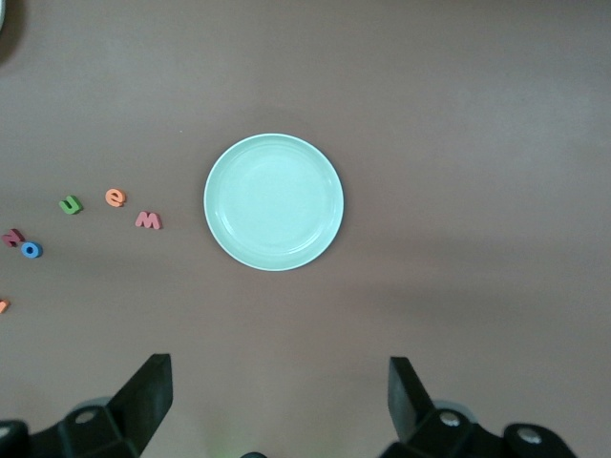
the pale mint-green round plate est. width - 20.0 cm
